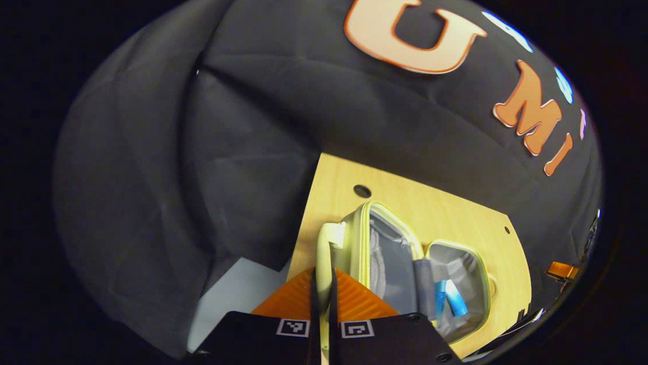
Measured from the camera, the spot at 318,51 is 336 millimetres away.
The camera is separated from the spot at 277,136 by 551 millimetres.
The distance between the lens and the spot at 257,109 is 474 millimetres.
Taking depth into account, the spot at 277,136 and the spot at 351,123 are 231 millimetres apart.
The spot at 223,151 sits 535 millimetres from the camera.
The spot at 253,78 lies at roughly 395 millimetres from the camera.
From the lens, the spot at 351,123 is about 495 millimetres away.
